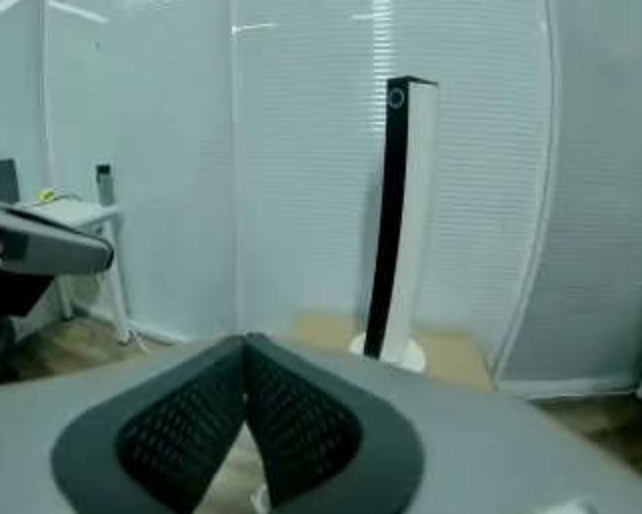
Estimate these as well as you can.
[request] What is the depth value of the spot at pixel <433, 309>?
[reply] It's roughly 123.5cm from the lens.
[request] What is the depth value of the spot at pixel <113, 171>?
[reply] It's roughly 116.6cm from the lens.
[request] What is the depth value of the spot at pixel <499, 189>?
[reply] It's roughly 102.8cm from the lens.
[request] What is the depth value of the spot at pixel <249, 129>?
[reply] It's roughly 103.5cm from the lens.
